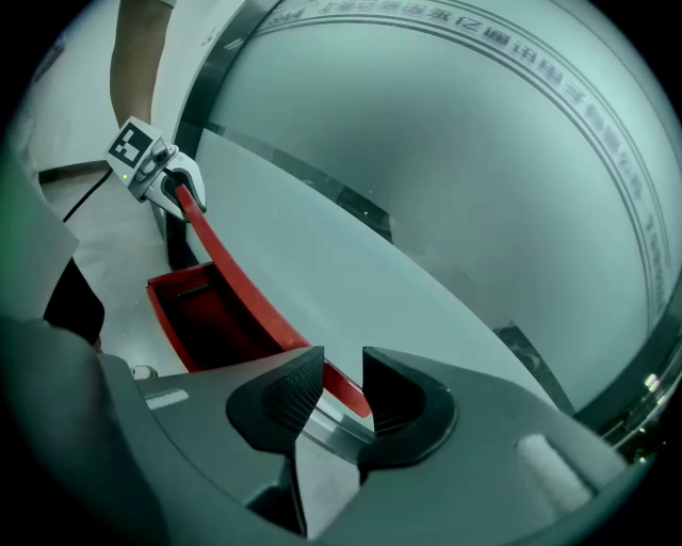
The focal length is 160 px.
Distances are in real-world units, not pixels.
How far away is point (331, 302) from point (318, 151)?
1.173ft

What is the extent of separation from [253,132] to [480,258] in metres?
0.713

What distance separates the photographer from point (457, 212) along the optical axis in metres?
0.247

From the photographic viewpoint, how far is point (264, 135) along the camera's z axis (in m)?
0.377

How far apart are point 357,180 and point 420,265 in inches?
8.60

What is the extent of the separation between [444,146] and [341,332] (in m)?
0.430

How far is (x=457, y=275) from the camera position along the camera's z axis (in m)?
0.278

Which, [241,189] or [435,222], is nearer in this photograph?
[435,222]

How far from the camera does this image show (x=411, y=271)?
31.9 cm

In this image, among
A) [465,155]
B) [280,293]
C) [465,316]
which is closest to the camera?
[465,155]

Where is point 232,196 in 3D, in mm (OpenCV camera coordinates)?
(-370, -249, 455)

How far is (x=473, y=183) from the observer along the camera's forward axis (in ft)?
0.714

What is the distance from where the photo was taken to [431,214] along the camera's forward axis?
0.271 m

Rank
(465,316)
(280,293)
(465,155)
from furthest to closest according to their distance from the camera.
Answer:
(280,293), (465,316), (465,155)

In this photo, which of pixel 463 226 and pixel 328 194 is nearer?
pixel 463 226

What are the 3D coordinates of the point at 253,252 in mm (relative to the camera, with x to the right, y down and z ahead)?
(-254, -52, 423)

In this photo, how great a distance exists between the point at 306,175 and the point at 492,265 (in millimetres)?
453

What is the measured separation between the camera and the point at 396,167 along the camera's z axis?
271 millimetres

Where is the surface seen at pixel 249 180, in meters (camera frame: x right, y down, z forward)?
(-0.299, -0.290, 0.439)

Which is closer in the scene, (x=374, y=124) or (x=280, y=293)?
(x=374, y=124)

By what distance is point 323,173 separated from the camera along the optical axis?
341 millimetres

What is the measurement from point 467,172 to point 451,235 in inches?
4.70

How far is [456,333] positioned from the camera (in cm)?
29.4
